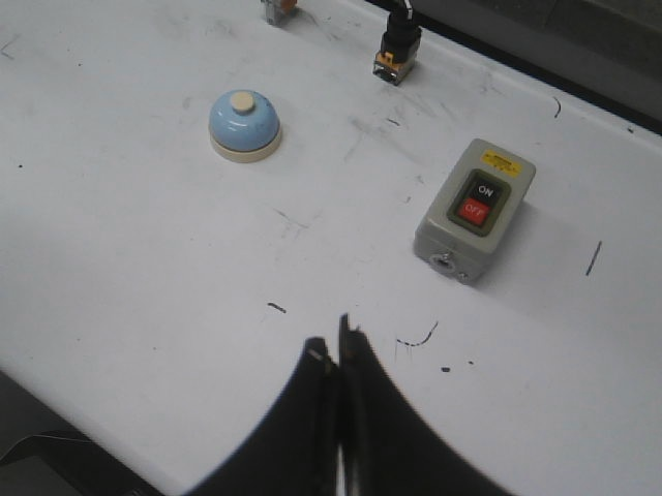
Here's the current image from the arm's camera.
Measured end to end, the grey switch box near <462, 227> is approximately 4.2 in.
